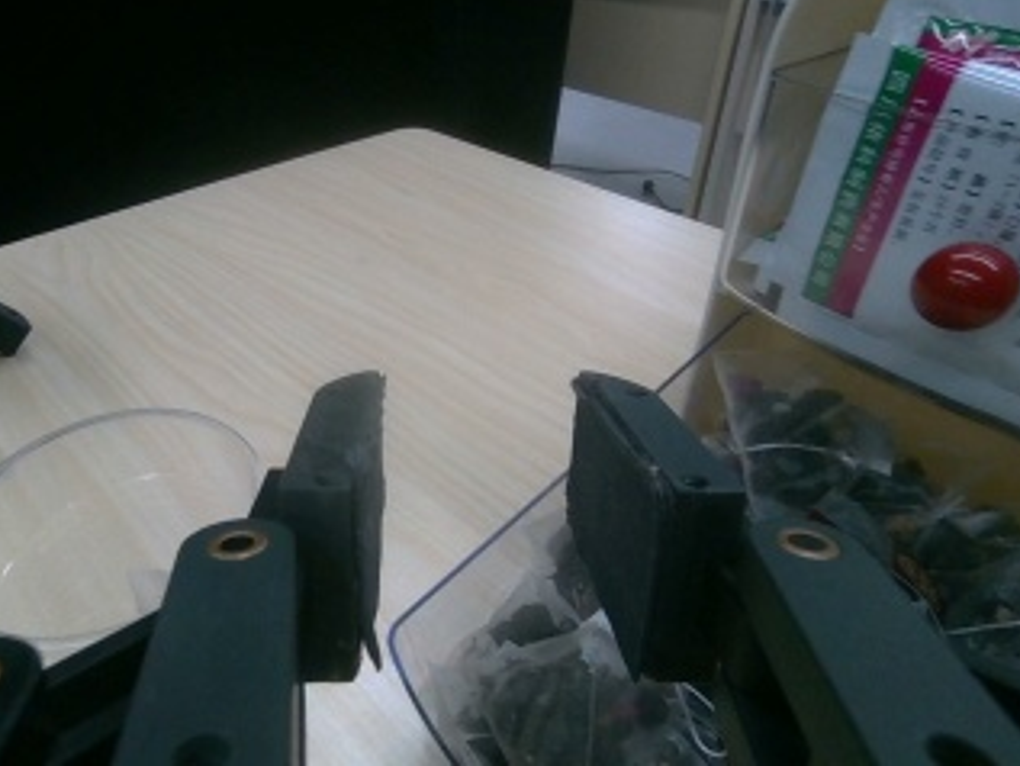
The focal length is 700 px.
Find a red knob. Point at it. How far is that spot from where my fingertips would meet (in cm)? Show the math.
Where the fingertips would meet: at (469, 420), depth ≈ 11.2 cm
Red knob: at (966, 281), depth ≈ 13.4 cm
Forward = object depth - fingertip depth = 13.4 - 11.2 = 2.2 cm
Right of the fingertips ≈ 9.8 cm
Down from the fingertips ≈ -2.5 cm
Distance = √(forward² + right² + down²) = √(2.2² + 9.8² + (-2.5)²) = 10.4 cm
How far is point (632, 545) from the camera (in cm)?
7.9
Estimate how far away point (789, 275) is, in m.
0.177
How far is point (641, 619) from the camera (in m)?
0.077
